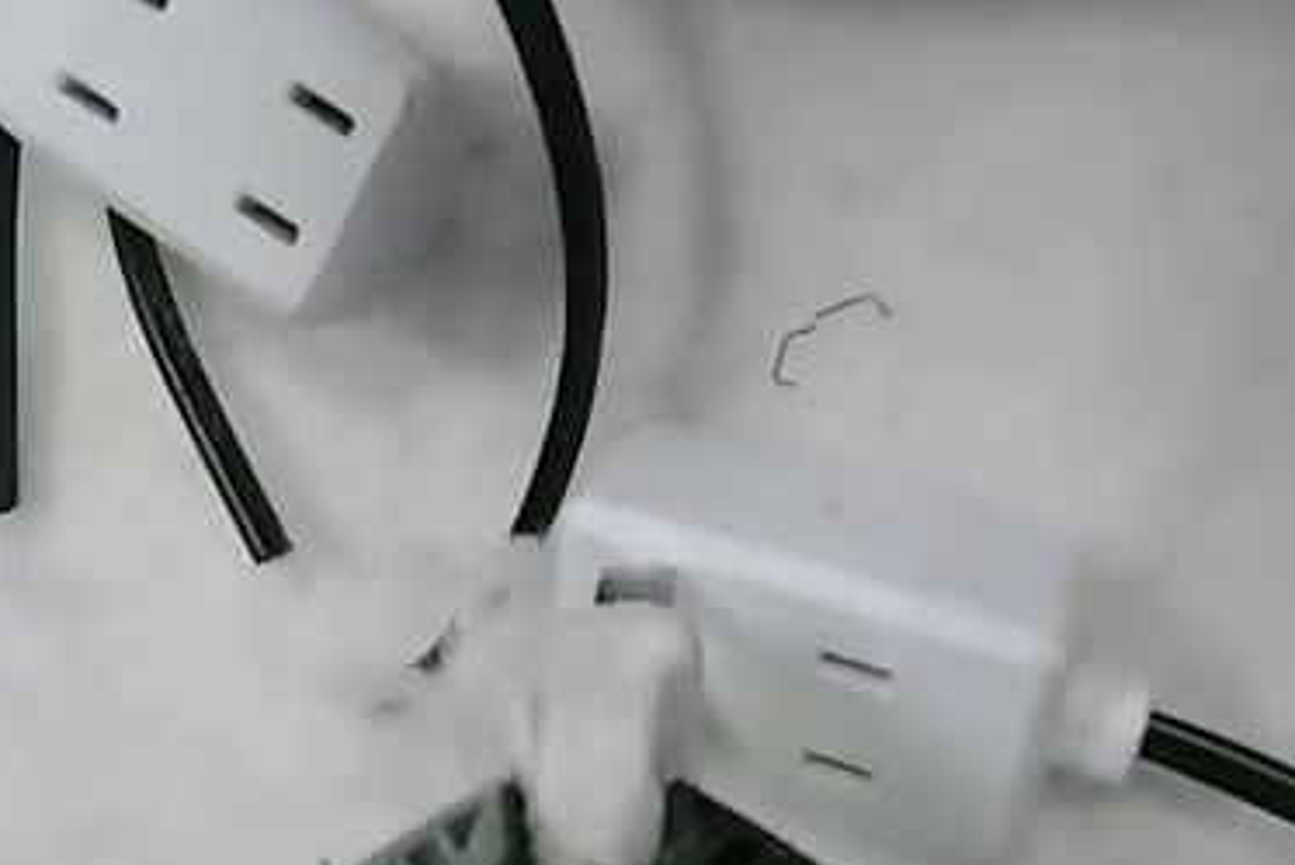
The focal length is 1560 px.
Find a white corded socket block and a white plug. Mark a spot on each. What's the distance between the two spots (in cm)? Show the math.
White corded socket block: at (900, 682), depth ≈ 15.2 cm
White plug: at (144, 46), depth ≈ 15.7 cm
Difference in the image plane ≈ 9.8 cm
Depth difference = 15.7 - 15.2 = 0.5 cm
Straight-line distance = √(difference in the image plane² + depth difference²) = √(9.8² + 0.5²) = 9.8 cm
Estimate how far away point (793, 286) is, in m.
0.163
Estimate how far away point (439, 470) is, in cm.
18.3
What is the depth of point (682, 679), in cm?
13.0
